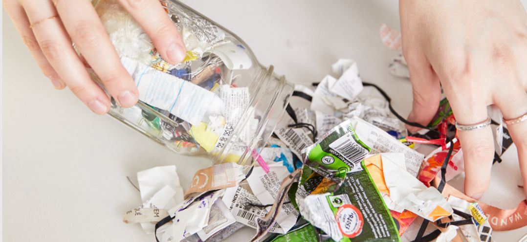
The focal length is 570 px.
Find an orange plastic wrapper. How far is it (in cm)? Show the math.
Position in the image: (435, 165)
Edge pixels: (419, 180), (459, 142)
Apparent size = sqrt((459 - 419)^2 + (180 - 142)^2) = 55 px
Physical size: about 3.7 cm
Depth = focal length * physical size / apparent size = 570 * 3.7 / 55 = 38.3 cm
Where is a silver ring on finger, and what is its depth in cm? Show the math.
Position in the image: (474, 125)
Edge pixels: (456, 128), (490, 122)
Apparent size = sqrt((490 - 456)^2 + (128 - 122)^2) = 35 px
Physical size: about 2.2 cm
Depth = focal length * physical size / apparent size = 570 * 2.2 / 35 = 35.8 cm
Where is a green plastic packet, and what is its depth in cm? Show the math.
Position in the image: (337, 153)
Edge pixels: (311, 167), (359, 140)
Apparent size = sqrt((359 - 311)^2 + (167 - 140)^2) = 55 px
Physical size: about 3.4 cm
Depth = focal length * physical size / apparent size = 570 * 3.4 / 55 = 35.2 cm
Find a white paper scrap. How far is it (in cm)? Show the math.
Position in the image: (172, 93)
Edge pixels: (120, 60), (216, 114)
Apparent size = sqrt((216 - 120)^2 + (114 - 60)^2) = 110 px
Physical size: about 6.5 cm
Depth = focal length * physical size / apparent size = 570 * 6.5 / 110 = 33.7 cm
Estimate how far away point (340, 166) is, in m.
0.344
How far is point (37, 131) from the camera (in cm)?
43.3
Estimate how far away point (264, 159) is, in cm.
40.3
